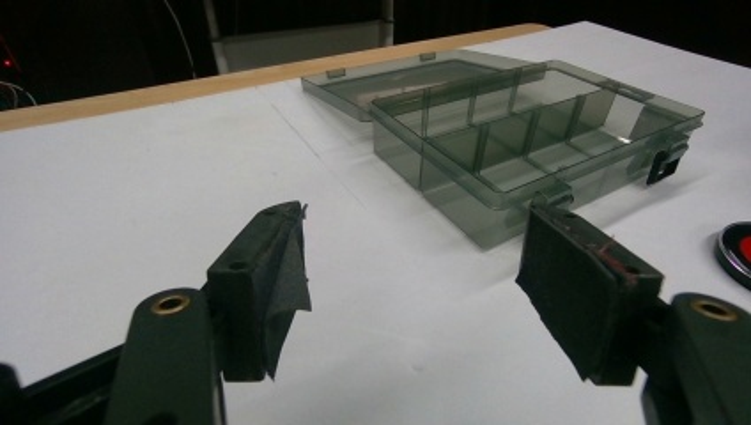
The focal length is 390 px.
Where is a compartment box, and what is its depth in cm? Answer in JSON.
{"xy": [541, 133], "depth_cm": 28.8}
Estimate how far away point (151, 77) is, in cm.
139.9
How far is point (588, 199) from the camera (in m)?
0.248
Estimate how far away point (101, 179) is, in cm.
26.2
